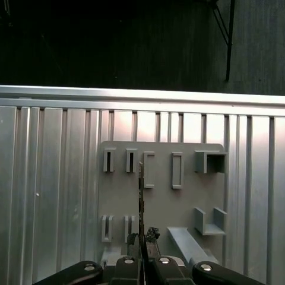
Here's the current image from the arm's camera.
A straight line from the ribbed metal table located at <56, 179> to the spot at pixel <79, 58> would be one hundred centimetres long.
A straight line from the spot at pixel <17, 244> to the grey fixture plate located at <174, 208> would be twenty-seven centimetres long.
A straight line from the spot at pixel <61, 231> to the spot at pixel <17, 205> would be nine centimetres long.
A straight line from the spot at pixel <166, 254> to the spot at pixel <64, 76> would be one hundred eight centimetres long.
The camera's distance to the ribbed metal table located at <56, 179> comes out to thirty-nine centimetres.
